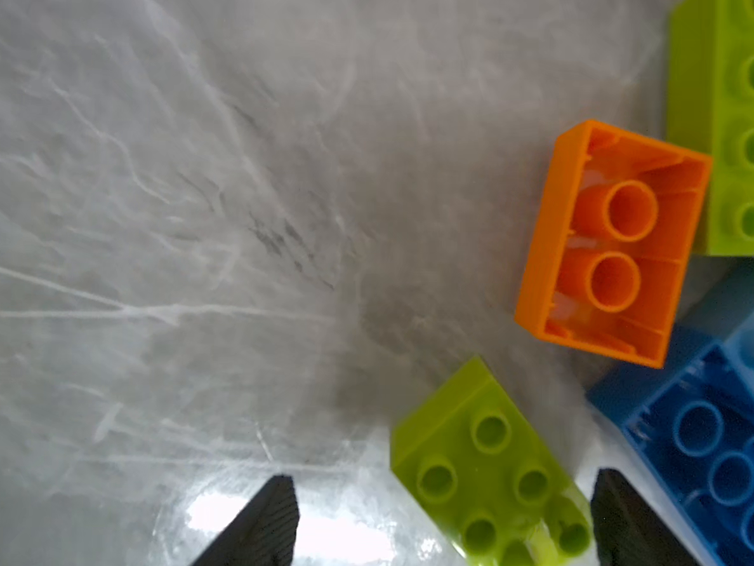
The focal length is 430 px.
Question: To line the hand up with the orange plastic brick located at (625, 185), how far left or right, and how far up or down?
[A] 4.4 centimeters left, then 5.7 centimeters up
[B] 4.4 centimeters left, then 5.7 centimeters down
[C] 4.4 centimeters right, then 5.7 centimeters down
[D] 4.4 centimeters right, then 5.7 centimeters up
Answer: D

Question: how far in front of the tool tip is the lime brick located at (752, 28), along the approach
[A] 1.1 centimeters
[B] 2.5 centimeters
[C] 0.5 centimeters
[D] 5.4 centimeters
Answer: D

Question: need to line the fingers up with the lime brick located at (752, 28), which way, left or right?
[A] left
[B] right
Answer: B

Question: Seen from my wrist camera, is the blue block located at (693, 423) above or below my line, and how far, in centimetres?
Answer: 0.2 centimeters up.

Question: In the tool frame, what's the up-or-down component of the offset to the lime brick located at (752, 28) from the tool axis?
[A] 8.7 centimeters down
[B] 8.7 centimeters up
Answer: B

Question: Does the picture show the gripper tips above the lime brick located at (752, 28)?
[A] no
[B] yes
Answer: A

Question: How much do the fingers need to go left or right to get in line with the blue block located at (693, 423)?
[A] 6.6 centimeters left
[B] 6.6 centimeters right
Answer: B

